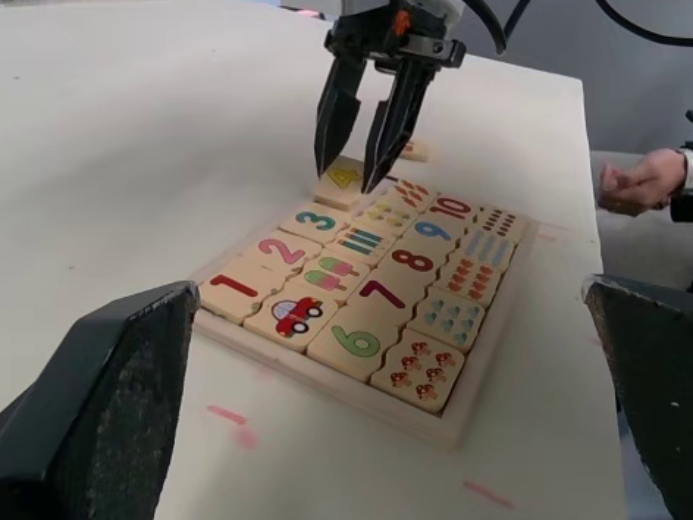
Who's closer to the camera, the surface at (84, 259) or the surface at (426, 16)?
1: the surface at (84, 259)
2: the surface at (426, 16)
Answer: 1
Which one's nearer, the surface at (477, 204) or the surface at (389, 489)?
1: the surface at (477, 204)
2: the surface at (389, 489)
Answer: 2
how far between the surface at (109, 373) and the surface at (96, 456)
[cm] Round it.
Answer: 1 cm
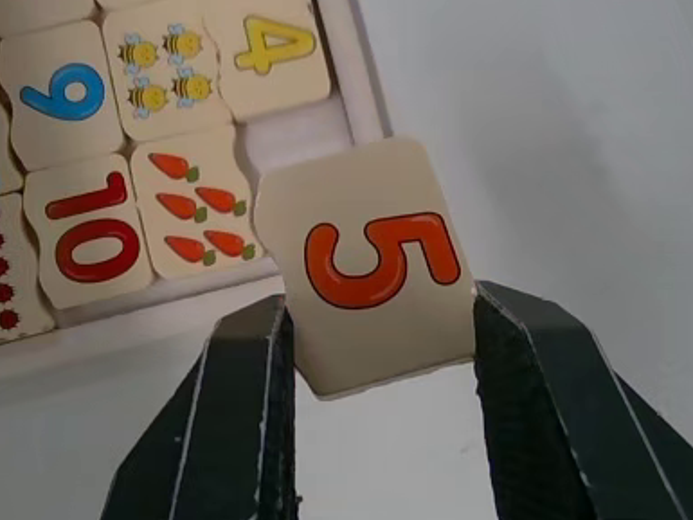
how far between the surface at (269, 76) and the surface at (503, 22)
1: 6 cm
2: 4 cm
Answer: 1
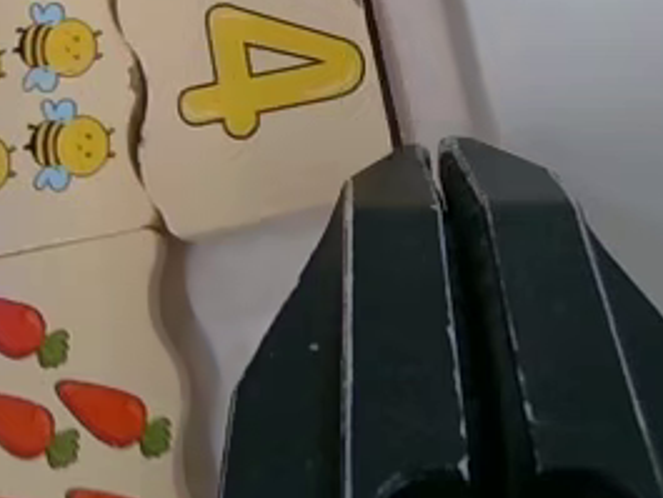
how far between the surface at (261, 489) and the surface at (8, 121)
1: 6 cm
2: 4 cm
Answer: 1
